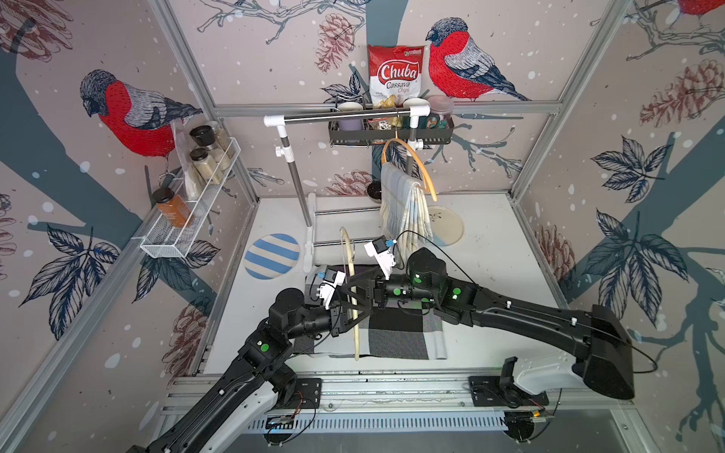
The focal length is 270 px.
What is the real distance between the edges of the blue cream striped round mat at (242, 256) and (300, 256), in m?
0.214
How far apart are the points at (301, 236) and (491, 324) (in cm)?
76.4
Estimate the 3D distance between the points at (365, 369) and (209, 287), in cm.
59.9
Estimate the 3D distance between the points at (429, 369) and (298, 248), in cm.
60.4
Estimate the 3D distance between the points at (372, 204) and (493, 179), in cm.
56.8
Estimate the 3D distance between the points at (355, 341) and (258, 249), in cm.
58.3
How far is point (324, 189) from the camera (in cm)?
126.2
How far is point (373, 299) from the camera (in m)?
0.579
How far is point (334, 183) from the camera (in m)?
1.242
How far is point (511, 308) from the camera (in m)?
0.495
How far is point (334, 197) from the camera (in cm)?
126.2
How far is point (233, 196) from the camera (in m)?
1.128
